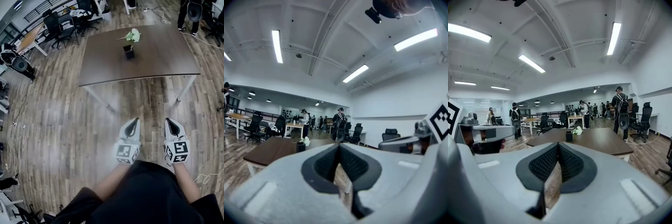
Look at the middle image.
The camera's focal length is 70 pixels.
deeper of the pen holder at (301, 147) and the spot at pixel (340, 56) = spot at pixel (340, 56)
deeper of the spot at pixel (355, 130) and the spot at pixel (361, 57) = spot at pixel (355, 130)
deeper of the spot at pixel (281, 142) and the spot at pixel (329, 82) = spot at pixel (329, 82)
